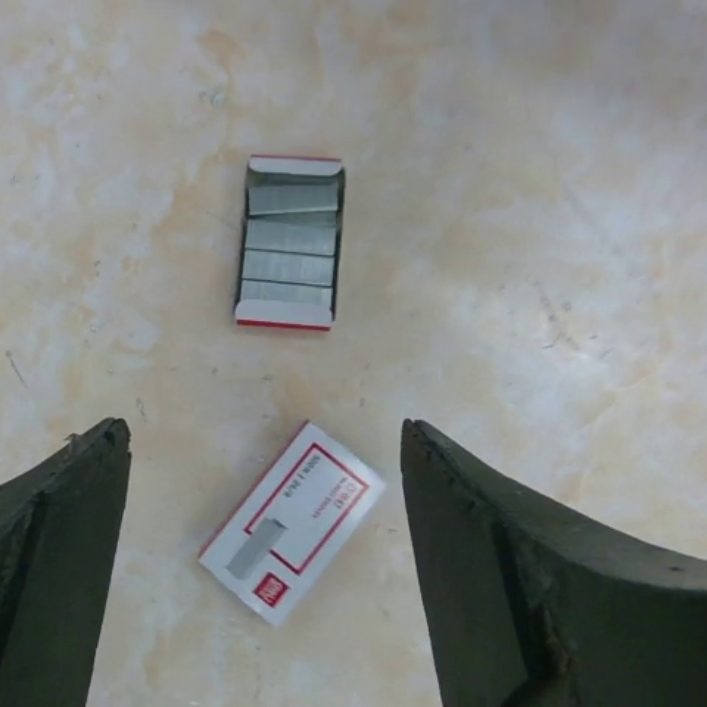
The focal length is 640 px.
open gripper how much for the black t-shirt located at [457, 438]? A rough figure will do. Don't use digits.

not in view

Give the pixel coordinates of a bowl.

not found

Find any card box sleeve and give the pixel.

[292, 522]

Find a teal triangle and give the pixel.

not in view

